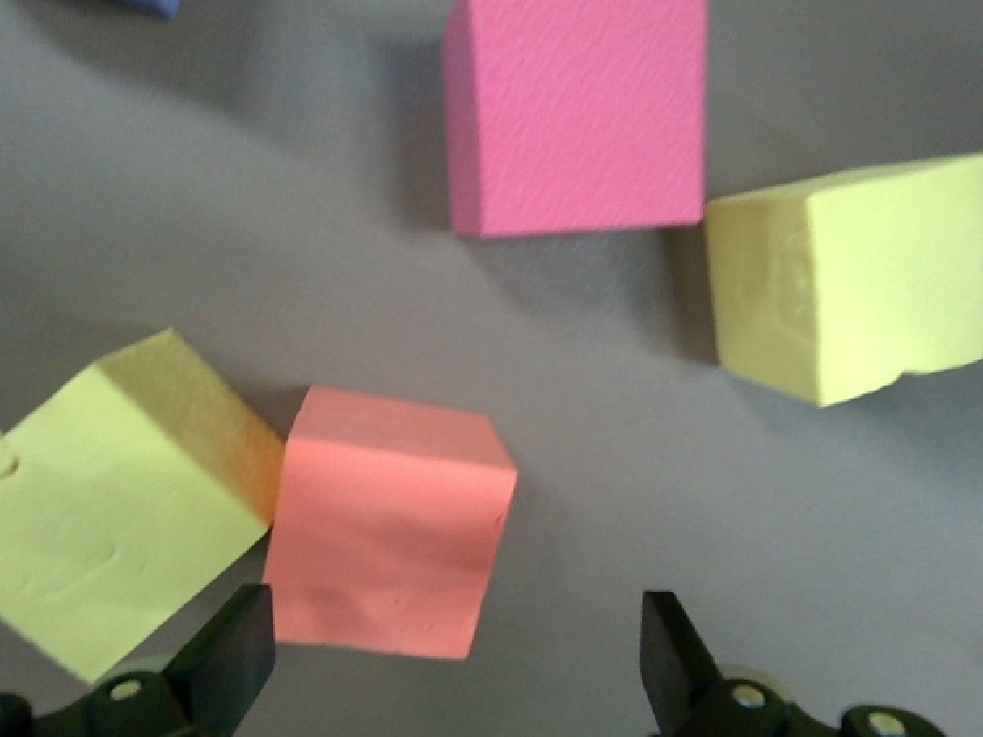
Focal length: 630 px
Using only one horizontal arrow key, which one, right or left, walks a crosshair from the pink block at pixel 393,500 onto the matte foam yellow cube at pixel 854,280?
right
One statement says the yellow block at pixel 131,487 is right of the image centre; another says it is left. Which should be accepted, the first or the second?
the second
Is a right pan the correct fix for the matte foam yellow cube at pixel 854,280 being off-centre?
yes
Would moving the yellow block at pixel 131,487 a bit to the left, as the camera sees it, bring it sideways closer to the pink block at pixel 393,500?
no
